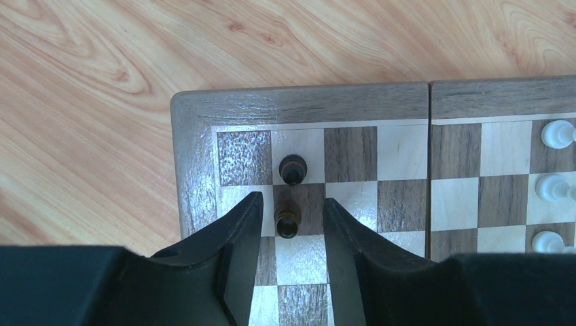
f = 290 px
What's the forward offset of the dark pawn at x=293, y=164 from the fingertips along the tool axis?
2.0 cm
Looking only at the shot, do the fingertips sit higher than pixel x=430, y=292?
Yes
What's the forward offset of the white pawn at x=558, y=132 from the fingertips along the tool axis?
3.6 cm
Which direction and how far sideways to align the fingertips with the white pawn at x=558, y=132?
Right by 14.4 cm
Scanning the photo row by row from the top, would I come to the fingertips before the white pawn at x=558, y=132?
No
